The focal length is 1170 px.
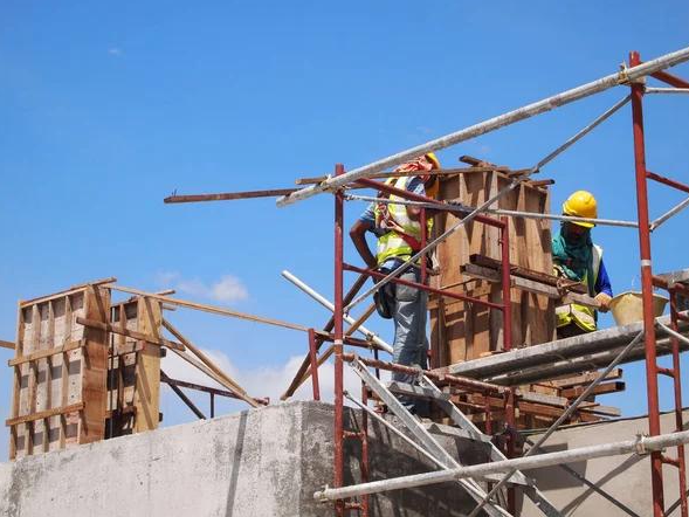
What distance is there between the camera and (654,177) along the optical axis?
771 cm

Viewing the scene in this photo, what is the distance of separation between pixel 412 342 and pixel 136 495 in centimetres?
264

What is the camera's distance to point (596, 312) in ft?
41.0

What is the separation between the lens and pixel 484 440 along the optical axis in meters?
9.70

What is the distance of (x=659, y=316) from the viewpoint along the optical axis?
868cm

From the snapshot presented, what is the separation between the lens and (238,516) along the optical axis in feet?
28.8

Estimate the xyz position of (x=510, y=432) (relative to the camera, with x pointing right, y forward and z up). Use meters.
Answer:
(1.41, 10.01, -1.48)

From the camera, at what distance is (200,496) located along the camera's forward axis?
9113 millimetres

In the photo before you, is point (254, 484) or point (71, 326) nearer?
point (254, 484)

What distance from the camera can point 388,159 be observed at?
29.1 feet

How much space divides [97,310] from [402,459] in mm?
4396

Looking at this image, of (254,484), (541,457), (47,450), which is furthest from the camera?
(47,450)

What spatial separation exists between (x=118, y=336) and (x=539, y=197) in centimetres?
486

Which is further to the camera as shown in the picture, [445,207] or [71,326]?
[71,326]

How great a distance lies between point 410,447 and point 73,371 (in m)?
4.32

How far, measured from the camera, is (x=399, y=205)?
10530mm

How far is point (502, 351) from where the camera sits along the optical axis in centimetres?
1048

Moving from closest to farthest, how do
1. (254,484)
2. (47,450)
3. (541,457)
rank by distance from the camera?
(541,457), (254,484), (47,450)

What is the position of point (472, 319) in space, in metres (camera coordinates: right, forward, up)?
(1.27, 11.71, -0.61)

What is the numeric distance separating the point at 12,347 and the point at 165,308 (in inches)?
82.5

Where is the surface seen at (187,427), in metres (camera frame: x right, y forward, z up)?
(-1.25, 9.40, -1.35)

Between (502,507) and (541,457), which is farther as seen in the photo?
(502,507)

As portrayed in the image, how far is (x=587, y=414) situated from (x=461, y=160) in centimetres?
289
